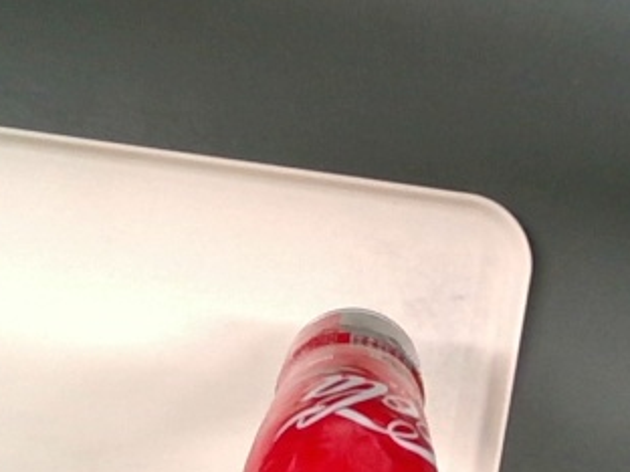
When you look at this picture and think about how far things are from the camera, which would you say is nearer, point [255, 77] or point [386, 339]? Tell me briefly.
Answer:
I'd say point [386, 339].
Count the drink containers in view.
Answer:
Just one
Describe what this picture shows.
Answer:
A red Coca-Cola container with white lettering, partly cut off by the bottom edge, is seen over a pale, round-cornered tray-like surface against a dark grey background.
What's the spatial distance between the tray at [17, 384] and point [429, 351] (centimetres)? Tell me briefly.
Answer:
Best guess: 20.9 centimeters.
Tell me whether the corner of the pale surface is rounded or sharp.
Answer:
The corner is rounded.
